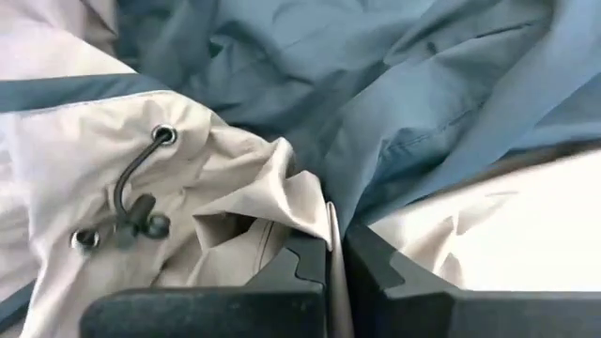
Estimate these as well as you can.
> Tell me the distance from the camera to the point at (558, 301). In centimeters, please. Tell me briefly.
Roughly 3.5 centimeters.
> Say the depth of the point at (554, 299). In centimeters, please. Answer in a sentence.
The depth is 3.5 centimeters.
> From the point at (286, 255), how far is the point at (558, 301) in centimeters? Tell me briefly.
approx 4.9 centimeters
> which of the point at (227, 303) and the point at (286, 255) does the camera see from farther away
Answer in a sentence.
That would be the point at (286, 255).
> distance from camera to the point at (184, 317) in centimeters? Tell me briefly.
Maybe 3.5 centimeters.
